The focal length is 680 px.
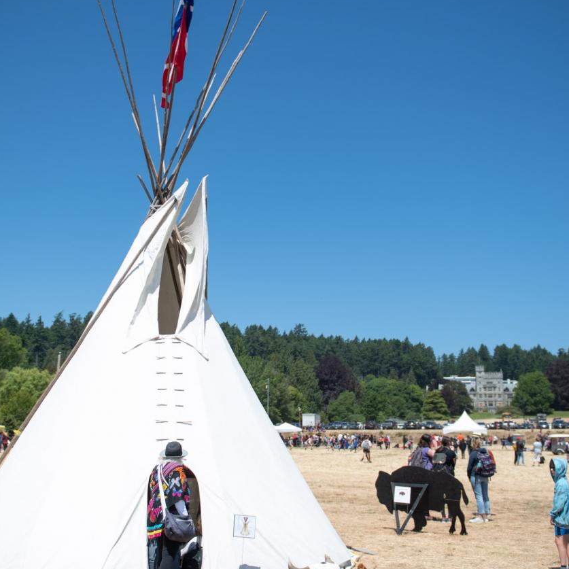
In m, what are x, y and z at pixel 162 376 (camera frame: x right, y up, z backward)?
(-1.62, -1.22, -9.05)

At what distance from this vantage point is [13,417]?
6335cm

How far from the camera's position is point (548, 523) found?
15179 millimetres

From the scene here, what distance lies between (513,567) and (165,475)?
19.0 ft

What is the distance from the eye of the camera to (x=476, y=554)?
1124 cm

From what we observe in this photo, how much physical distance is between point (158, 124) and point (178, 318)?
3.76 meters

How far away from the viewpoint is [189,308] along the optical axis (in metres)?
9.85

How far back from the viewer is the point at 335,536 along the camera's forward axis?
31.7 ft

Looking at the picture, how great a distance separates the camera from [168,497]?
24.1 ft

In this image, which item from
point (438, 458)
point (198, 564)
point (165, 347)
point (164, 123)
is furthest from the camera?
point (438, 458)

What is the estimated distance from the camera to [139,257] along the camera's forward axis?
10285 millimetres

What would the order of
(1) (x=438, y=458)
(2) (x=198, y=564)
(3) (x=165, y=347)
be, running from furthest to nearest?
(1) (x=438, y=458), (3) (x=165, y=347), (2) (x=198, y=564)

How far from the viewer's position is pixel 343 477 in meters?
27.7

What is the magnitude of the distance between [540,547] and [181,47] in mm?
10723

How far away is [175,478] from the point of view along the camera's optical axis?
24.3 ft

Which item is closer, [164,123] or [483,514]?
[164,123]

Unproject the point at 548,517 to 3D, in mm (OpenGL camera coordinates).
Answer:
(6216, -5496, -16126)

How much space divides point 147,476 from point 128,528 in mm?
624

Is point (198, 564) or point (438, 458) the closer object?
point (198, 564)

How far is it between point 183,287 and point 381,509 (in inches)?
363

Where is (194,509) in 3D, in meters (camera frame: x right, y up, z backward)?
(-1.09, -2.74, -8.30)

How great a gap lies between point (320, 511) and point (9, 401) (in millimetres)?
68605

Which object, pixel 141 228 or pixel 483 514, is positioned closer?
pixel 141 228
